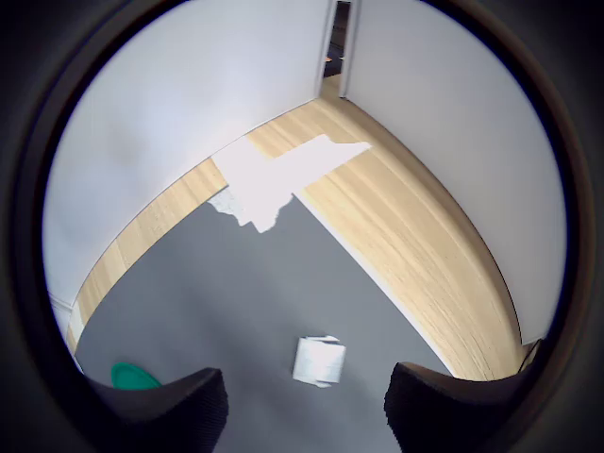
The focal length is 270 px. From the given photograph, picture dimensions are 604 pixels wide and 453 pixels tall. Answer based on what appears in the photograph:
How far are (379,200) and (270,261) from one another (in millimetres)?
83

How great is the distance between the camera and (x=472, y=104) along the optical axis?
0.102 m

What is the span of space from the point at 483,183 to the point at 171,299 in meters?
0.223

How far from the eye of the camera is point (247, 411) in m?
0.117

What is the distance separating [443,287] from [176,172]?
7.96 inches

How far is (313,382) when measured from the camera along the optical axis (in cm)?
12.6

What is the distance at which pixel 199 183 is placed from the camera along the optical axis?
0.172 m

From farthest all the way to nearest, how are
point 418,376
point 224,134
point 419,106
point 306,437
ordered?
point 224,134 > point 419,106 > point 306,437 > point 418,376

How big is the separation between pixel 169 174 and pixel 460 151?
205 mm

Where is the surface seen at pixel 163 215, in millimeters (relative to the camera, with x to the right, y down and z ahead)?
(-99, -13, 161)

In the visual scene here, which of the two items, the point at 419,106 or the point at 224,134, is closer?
the point at 419,106

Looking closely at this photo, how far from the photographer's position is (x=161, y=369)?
12.1cm

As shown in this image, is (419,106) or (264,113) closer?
(419,106)

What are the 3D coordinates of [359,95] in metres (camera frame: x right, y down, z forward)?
(0.047, -0.119, 0.195)

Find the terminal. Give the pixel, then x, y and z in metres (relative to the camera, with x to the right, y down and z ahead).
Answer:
[318, 360], at (0.007, 0.068, 0.128)

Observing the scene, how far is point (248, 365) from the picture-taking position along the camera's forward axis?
0.130 metres

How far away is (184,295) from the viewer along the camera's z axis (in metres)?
0.143

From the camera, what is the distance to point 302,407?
0.122 metres
